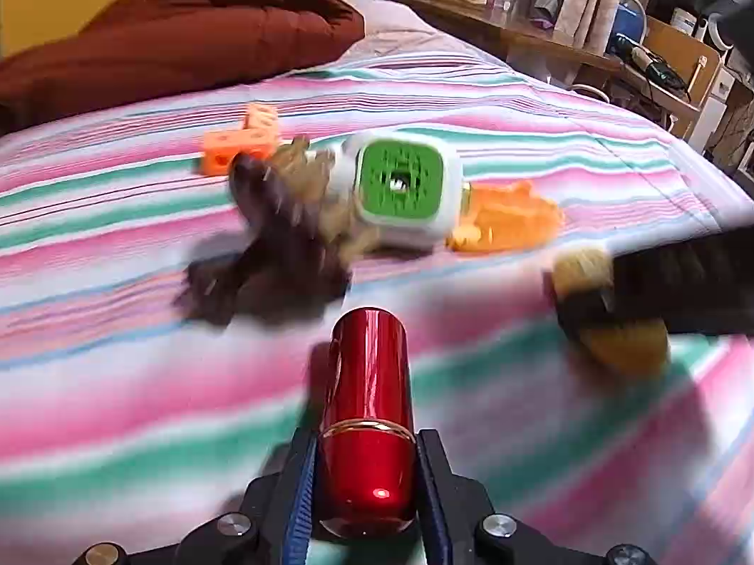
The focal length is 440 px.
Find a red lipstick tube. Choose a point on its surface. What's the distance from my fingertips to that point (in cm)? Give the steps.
Where the fingertips would meet: pixel (364, 438), depth: about 13.1 cm
Red lipstick tube: pixel (368, 424), depth: about 10.8 cm
Ahead = object depth - fingertip depth = 10.8 - 13.1 = -2.3 cm
Right of the fingertips: about 0.1 cm
Down from the fingertips: about -1.0 cm
Straight-line distance = sqrt(ahead^2 + right^2 + down^2) = sqrt((-2.3)^2 + 0.1^2 + (-1.0)^2) = 2.5 cm
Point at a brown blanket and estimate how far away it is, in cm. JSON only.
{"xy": [234, 12], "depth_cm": 28.4}
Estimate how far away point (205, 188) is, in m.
0.211
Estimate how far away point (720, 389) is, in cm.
16.8
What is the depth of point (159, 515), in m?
0.103
